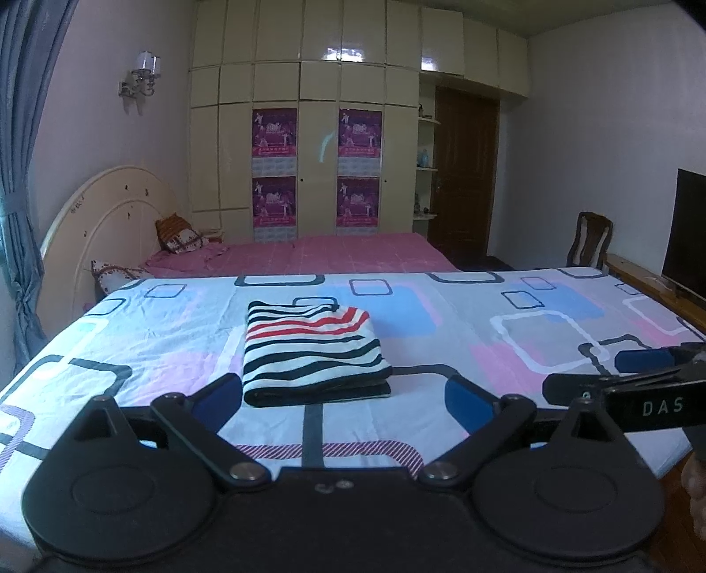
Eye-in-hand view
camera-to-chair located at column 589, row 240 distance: 1.9m.
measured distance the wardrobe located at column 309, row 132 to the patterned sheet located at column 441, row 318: 2.3m.
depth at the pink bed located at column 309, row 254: 1.9m.
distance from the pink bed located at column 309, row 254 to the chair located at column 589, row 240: 2.1m.
